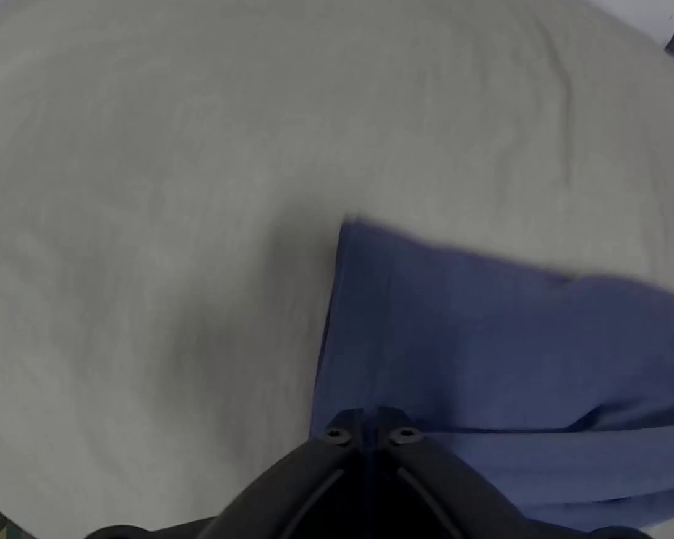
1. distance from camera to the spot at 506,365 in cm?
15.1 cm
2. Given the spot at 567,131 and the spot at 217,473, return the one closer to the camera.
the spot at 217,473
3. does the spot at 263,432 sit closer to the lens than the spot at 654,361 does
yep
4. So is the spot at 660,232 further from the camera than 50 cm, would you say?
nope
5. Give an estimate of the distance between the spot at 660,232 and the spot at 567,131. (Unit: cm)
12.2 cm
6. depth of the spot at 441,6
(Unit: cm)
31.4 cm
